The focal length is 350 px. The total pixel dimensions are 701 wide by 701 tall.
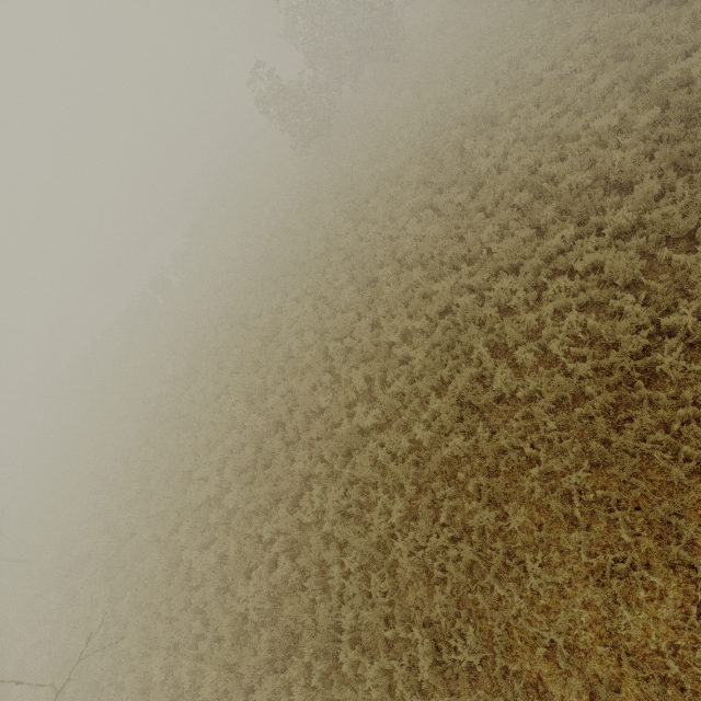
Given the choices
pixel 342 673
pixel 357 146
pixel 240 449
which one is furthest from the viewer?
pixel 357 146

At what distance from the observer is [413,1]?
88.5 feet

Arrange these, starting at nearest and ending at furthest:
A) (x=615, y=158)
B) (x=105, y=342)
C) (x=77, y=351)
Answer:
(x=615, y=158) → (x=105, y=342) → (x=77, y=351)

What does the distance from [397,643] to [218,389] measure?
442 inches

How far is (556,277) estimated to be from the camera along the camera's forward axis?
26.0 feet

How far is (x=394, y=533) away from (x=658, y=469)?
4831mm

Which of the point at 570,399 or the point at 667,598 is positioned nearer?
the point at 667,598

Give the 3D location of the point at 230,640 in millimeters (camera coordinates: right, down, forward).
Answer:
(-2879, 6955, 8414)

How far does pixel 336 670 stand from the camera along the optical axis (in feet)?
22.4

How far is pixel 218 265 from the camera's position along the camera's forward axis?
2377cm

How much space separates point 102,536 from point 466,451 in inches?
605

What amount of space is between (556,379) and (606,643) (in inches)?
153

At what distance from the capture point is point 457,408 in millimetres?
7555

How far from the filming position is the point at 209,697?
304 inches

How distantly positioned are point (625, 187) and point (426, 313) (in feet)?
17.9

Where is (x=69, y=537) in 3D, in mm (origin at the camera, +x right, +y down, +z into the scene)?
(-13539, 9000, 16891)

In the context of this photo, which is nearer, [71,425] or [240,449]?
[240,449]

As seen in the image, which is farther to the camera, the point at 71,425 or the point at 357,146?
the point at 71,425

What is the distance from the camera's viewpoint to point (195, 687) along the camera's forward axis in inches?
329

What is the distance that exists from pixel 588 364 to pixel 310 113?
2322 cm

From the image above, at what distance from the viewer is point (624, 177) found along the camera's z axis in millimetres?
8172

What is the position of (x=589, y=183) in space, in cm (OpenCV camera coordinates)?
(576, -402, 844)

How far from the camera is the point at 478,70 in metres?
15.1
